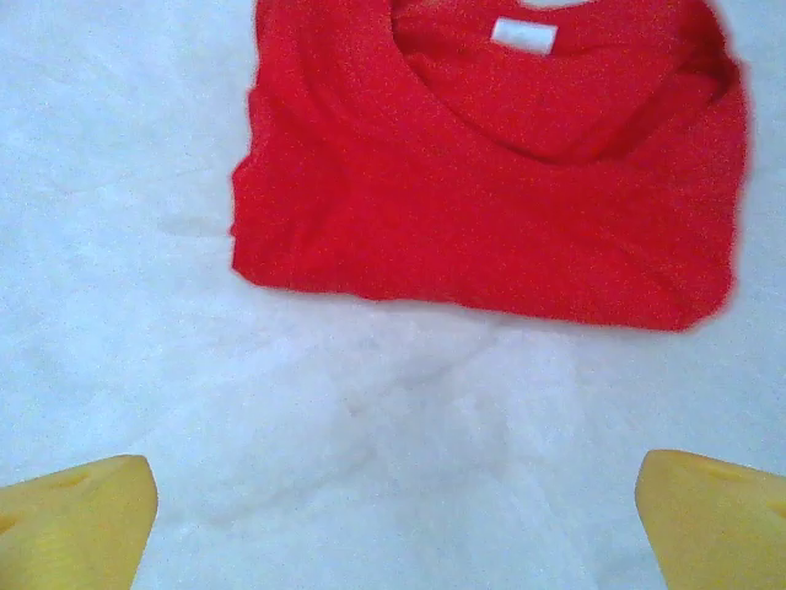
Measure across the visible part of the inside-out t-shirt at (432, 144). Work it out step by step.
True span ≈ 23.5 cm
Edge pixels: (251, 130), (745, 170)
Apparent span = √((745 − 251)² + (170 − 130)²) = 496 px
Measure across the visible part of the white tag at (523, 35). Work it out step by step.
True span ≈ 3.0 cm
Edge pixels: (493, 29), (554, 41)
Apparent span = √((554 − 493)² + (41 − 29)²) = 62 px
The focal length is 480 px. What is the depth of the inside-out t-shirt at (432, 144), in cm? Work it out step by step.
Depth = focal length × true span / apparent span = 480 × 23.5 / 496 = 22.7 cm
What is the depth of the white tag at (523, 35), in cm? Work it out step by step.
Depth = focal length × true span / apparent span = 480 × 3.0 / 62 = 23.2 cm
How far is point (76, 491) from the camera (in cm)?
7.6
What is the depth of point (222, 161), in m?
0.268
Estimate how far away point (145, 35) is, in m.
0.285
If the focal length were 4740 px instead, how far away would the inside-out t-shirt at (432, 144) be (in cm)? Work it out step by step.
Depth = focal length × true span / apparent span = 4740 × 23.5 / 496 = 224.6 cm
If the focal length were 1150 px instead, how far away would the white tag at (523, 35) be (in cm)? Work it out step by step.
Depth = focal length × true span / apparent span = 1150 × 3.0 / 62 = 55.6 cm
